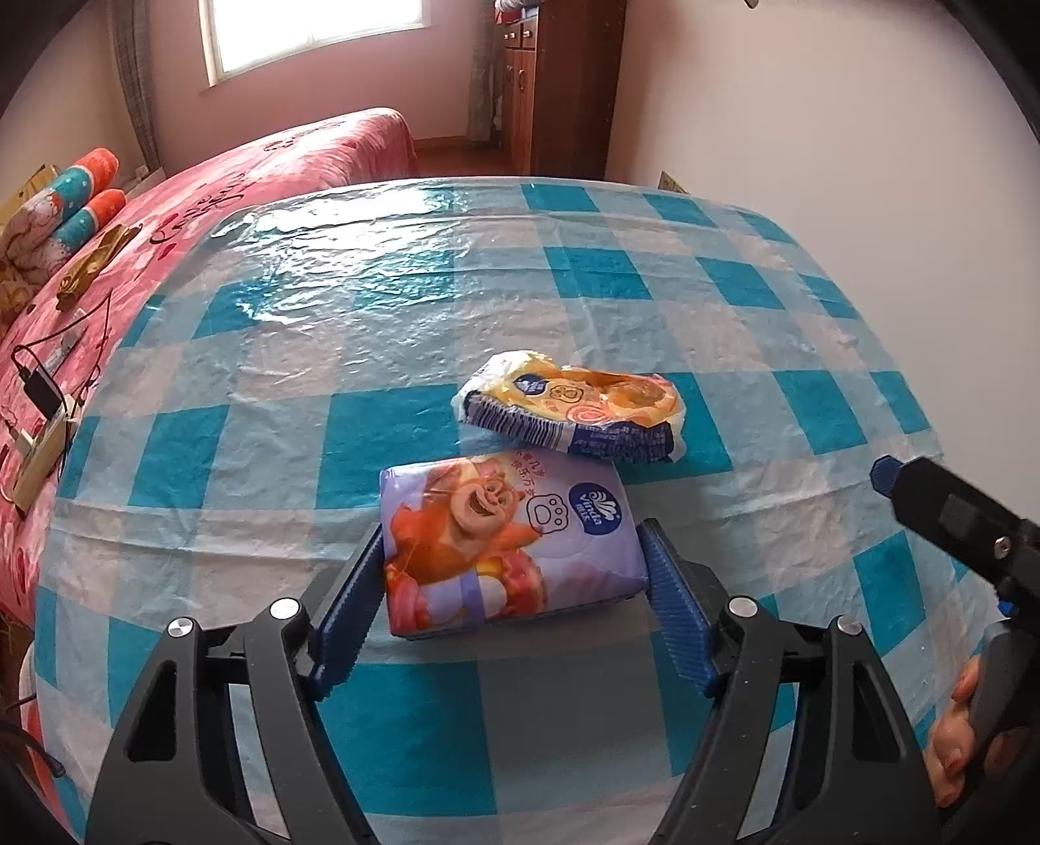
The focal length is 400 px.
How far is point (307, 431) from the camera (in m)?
0.153
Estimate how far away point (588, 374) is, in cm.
14.5
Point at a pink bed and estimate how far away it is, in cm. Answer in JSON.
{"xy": [214, 195], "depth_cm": 62.6}
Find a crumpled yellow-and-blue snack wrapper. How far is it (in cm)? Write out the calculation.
Location: (579, 410)
Opposite edges: (464, 386), (681, 427)
Apparent span = √((681 - 464)² + (427 - 386)²) = 221 px
Real span ≈ 7.5 cm
Depth = focal length · real span / apparent span = 400 · 7.5 / 221 = 13.6 cm
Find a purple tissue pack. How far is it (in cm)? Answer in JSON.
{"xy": [506, 540], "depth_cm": 10.6}
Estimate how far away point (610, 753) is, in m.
0.091
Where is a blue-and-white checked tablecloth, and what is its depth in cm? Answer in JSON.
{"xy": [402, 442], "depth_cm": 15.3}
